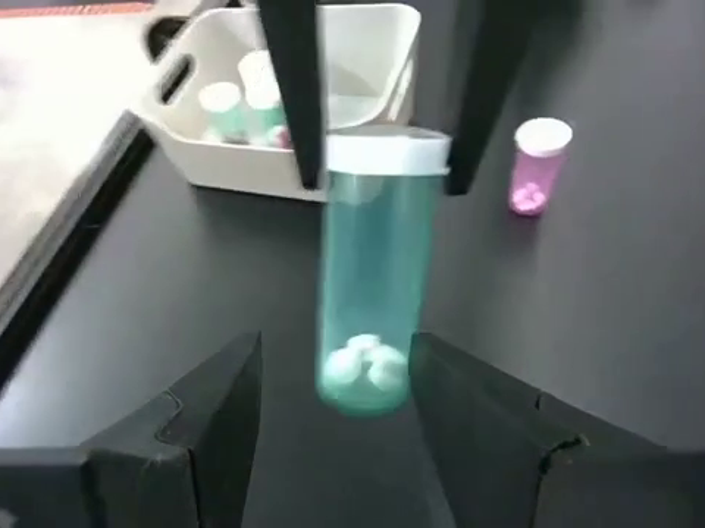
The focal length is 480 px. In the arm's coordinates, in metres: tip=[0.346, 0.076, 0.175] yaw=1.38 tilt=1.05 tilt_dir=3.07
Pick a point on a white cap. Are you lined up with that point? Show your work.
White cap: at (388, 153)
Going straight down, the gripper lands at: (338, 351)
Offset right in the picture ≈ 0.016 m
Offset up in the picture ≈ 0.018 m
Picture right, in the arm's axes = (cos(yaw), sin(yaw)) = (cos(1.38), sin(1.38)) = (0.190, 0.982)
Picture up, in the arm's axes = (-sin(yaw), cos(yaw)) = (-0.982, 0.190)
Move = offset right × picture right + offset up × picture up = 0.016 × (0.190, 0.982) + 0.018 × (-0.982, 0.190) = (-0.015, 0.019) m
New position = tip + move = (0.346, 0.076) + (-0.015, 0.019) = (0.331, 0.095) m
Distance to move = √((-0.015)² + 0.019²) = 0.024 m
Lined up (within 0.02 m)? 0.024 ≥ 0.02, so no
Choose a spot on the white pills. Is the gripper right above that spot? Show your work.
White pills: at (378, 367)
Going straight down, the gripper lands at: (338, 351)
Offset right in the picture ≈ 0.008 m
Offset up in the picture ≈ -0.003 m
Picture right, in the arm's axes = (cos(yaw), sin(yaw)) = (cos(1.38), sin(1.38)) = (0.190, 0.982)
Picture up, in the arm's axes = (-sin(yaw), cos(yaw)) = (-0.982, 0.190)
Move = offset right × picture right + offset up × picture up = 0.008 × (0.190, 0.982) + (-0.003) × (-0.982, 0.190) = (0.004, 0.007) m
New position = tip + move = (0.346, 0.076) + (0.004, 0.007) = (0.350, 0.083) m
Distance to move = √(0.004² + 0.007²) = 0.008 m
Lined up (within 0.02 m)? 0.008 < 0.02, so yes
